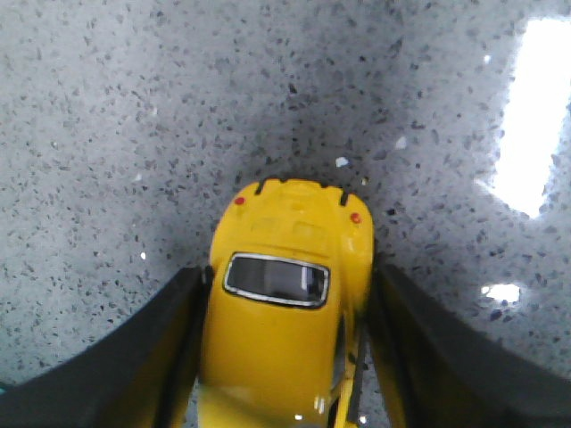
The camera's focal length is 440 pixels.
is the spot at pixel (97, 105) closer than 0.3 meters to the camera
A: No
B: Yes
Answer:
B
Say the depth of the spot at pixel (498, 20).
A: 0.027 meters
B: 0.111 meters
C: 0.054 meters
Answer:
B
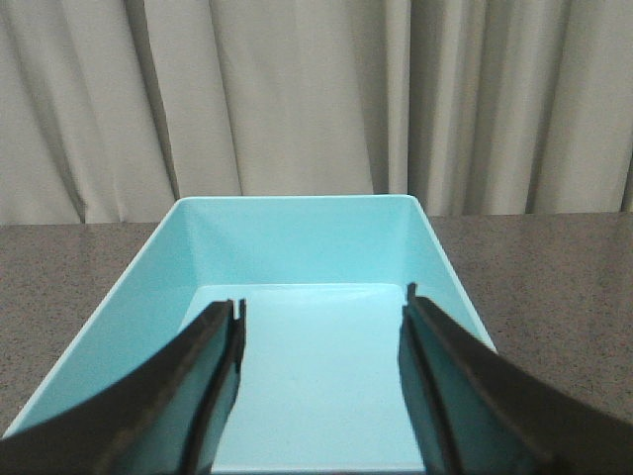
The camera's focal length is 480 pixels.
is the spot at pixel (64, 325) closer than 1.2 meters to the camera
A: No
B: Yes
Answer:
B
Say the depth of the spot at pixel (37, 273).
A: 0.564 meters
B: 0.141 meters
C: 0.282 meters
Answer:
A
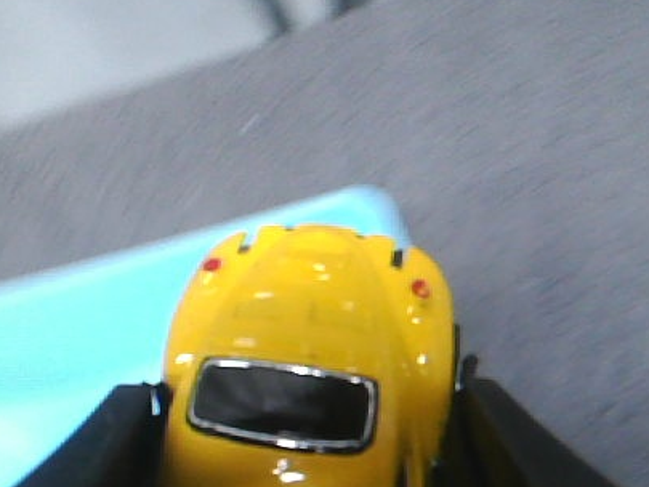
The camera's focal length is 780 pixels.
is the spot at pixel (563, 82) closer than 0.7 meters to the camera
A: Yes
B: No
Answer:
A
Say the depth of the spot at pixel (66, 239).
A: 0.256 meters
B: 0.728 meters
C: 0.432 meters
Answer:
C
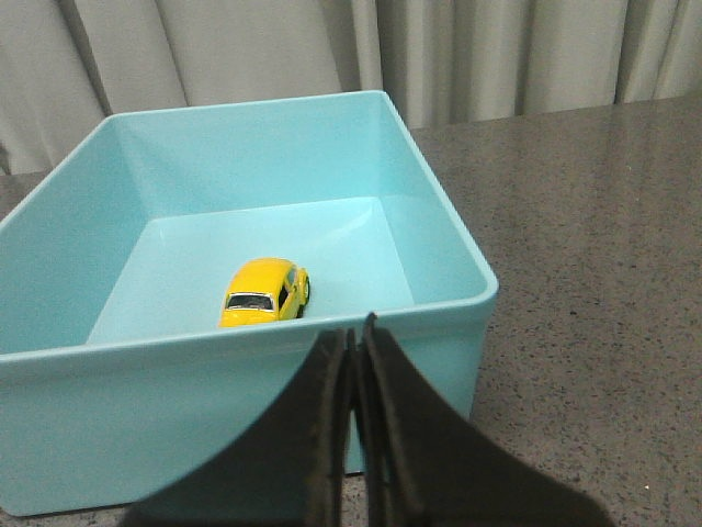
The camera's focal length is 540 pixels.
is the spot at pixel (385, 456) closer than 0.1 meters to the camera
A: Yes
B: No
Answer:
A
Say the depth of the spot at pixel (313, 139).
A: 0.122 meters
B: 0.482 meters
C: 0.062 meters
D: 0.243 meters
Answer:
B
